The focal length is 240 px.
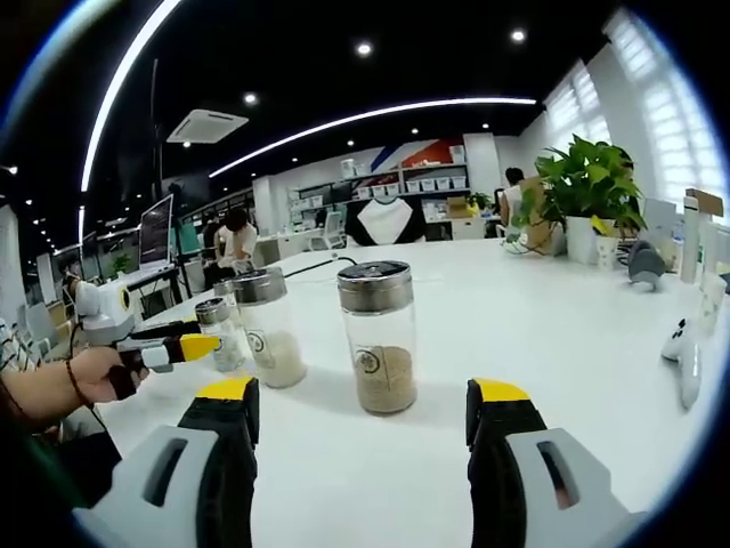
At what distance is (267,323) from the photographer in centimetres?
21.1

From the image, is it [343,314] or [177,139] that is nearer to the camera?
[343,314]

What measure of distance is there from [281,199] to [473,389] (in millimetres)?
6190

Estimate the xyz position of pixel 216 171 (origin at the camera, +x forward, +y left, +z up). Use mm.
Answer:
(4111, 3095, 2173)

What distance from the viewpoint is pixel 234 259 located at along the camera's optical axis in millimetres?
2172

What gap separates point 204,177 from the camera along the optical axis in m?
1.74

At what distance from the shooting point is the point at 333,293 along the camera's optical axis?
533mm

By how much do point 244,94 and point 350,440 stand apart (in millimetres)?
3439

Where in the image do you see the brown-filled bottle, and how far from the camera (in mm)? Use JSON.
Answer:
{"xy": [378, 336], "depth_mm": 160}

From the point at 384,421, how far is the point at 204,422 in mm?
150

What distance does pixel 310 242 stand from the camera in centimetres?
360.3

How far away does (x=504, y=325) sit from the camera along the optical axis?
283 mm

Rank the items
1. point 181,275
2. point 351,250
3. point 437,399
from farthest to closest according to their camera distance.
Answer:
point 181,275 → point 351,250 → point 437,399

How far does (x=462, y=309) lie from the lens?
0.36 m

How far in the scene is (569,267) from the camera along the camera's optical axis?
445 mm

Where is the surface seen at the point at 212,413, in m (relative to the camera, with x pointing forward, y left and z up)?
(0.068, 0.057, -0.054)

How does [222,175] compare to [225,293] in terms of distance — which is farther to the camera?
[222,175]

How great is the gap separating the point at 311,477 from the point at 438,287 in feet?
1.39
